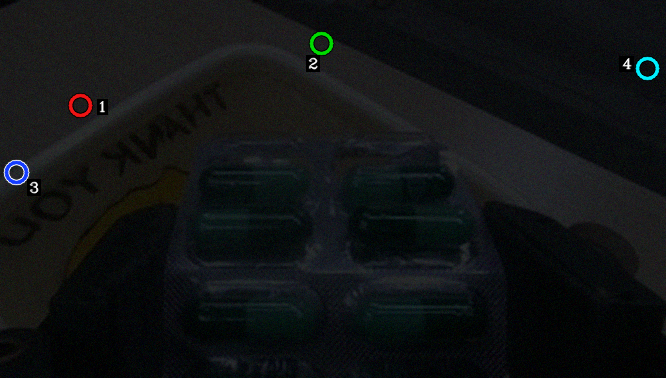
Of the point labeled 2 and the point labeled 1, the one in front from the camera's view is the point labeled 1.
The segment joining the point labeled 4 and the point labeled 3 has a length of 189 centimeters.
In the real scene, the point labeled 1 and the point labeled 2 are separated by 22 centimeters, point to point.
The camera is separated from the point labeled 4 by 171 centimeters.
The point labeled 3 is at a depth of 17 centimeters.
